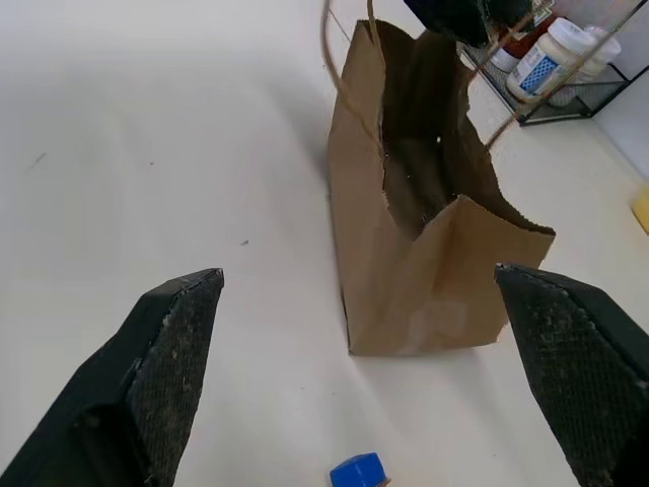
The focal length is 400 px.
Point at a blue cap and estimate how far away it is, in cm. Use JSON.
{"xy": [357, 471], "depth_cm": 22.1}
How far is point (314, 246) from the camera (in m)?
0.318
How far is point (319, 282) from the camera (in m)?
0.303
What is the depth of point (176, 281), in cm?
8.5
